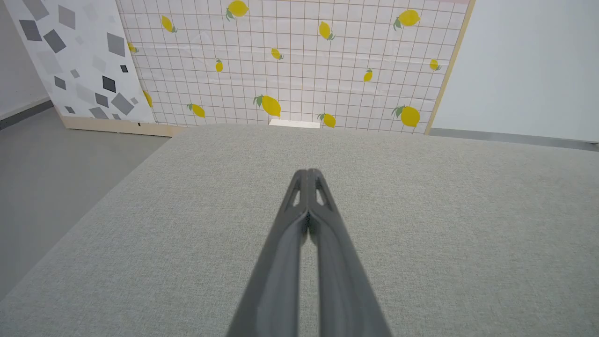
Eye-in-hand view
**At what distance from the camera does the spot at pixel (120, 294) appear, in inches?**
Somewhere near 8.1in.

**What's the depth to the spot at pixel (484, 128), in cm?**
About 114.0cm from the camera.

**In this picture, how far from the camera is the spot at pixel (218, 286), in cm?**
21.2cm from the camera.

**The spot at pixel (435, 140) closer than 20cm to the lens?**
no

